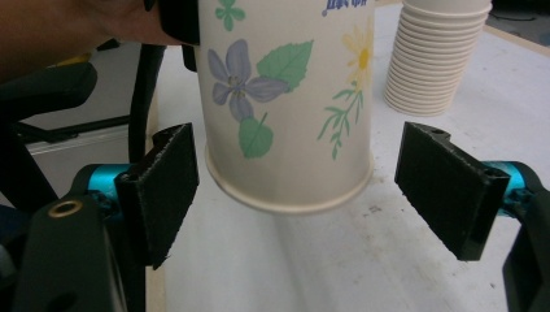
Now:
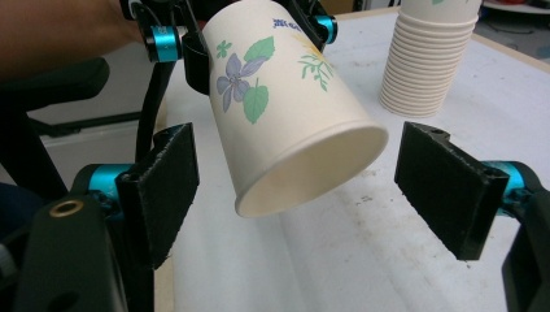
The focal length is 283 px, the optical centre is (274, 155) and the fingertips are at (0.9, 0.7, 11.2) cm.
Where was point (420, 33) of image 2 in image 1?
[428, 25]
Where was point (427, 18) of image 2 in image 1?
[435, 9]
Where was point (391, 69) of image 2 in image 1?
[396, 65]
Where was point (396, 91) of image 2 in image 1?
[402, 89]
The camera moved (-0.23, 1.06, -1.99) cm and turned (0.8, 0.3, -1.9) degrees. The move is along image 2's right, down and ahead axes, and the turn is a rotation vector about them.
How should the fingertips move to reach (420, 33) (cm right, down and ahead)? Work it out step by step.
Same point in image 1: (428, 25)
Lens distortion: small
Without the rotation = (428, 25) rotated by (-0.8, -0.3, 1.9) degrees = (429, 35)
Disparity in x = 429 - 420 = 9 px, too small to triangulate
Depth by eye ≈ 26.6 cm
Right of the camera ≈ 13.9 cm
Down from the camera ≈ -11.6 cm
Offset = (right, down, depth) - fingertips = (13.9, -11.6, 26.6) - (0.9, 0.7, 11.2) = (13.0, -12.3, 15.4) cm
Between the fingers? no
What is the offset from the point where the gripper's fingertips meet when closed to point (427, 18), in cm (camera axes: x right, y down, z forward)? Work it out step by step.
Same point in image 1: (435, 9)
Lens distortion: small
Without the rotation = (435, 9) rotated by (-0.8, -0.3, 1.9) degrees = (437, 20)
Disparity in x = 437 - 427 = 10 px
Pixels from centre = 437 - 274 = 163 px
Depth = (focal length * move right - pixels from centre * move ahead) / disparity = (283 * (-0.23) - 163 * (-1.99)) / 10 = (-65.09 - (-324.37)) / 10 = 259.28 / 10 = 25.9 cm
Right of the camera = (x - centre x) * depth / focal length = (427 - 274) * 25.9 / 283 = 14.0 cm
Down from the camera = (y - centre y) * depth / focal length = (18 - 155) * 25.9 / 283 = -12.5 cm
Offset = (right, down, depth) - fingertips = (14.0, -12.5, 25.9) - (0.9, 0.7, 11.2) = (13.1, -13.2, 14.7) cm
Between the fingers? no
